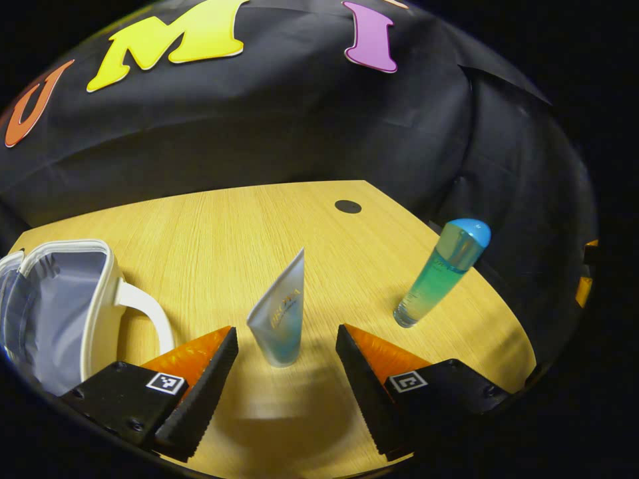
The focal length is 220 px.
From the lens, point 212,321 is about 6.7in away.
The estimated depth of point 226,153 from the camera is 13.9in.
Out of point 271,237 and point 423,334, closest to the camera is point 423,334.
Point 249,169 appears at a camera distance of 15.7in.
